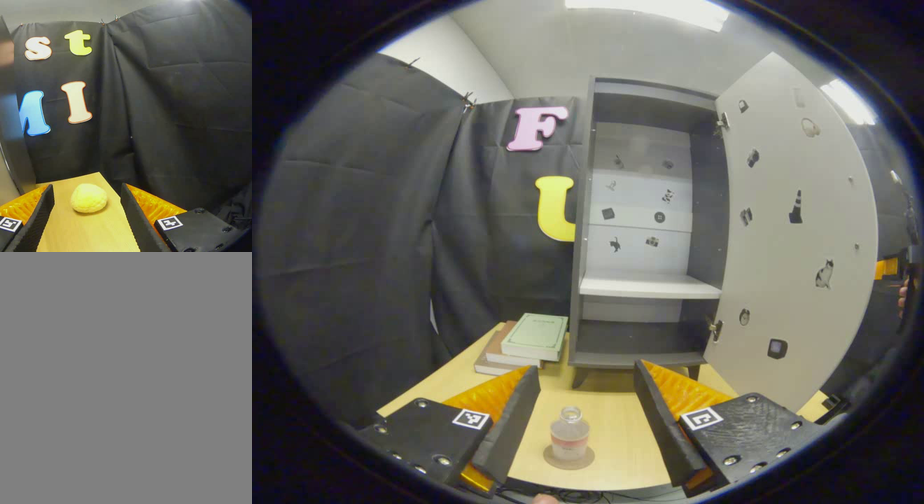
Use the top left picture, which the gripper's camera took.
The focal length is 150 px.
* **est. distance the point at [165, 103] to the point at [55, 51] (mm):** 788
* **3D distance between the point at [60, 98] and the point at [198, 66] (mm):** 819
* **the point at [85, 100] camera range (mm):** 896
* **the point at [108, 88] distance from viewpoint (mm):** 925
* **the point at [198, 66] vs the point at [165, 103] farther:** point at [165, 103]
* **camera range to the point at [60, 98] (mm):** 793
